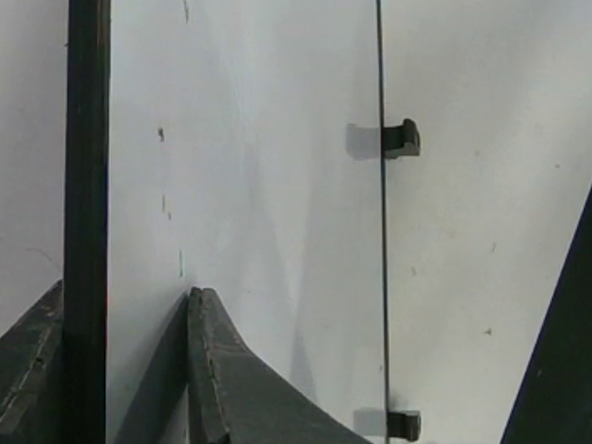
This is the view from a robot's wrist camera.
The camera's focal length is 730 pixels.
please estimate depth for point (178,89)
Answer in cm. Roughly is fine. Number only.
15
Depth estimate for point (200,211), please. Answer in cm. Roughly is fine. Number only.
16
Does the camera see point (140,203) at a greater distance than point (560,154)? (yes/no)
no
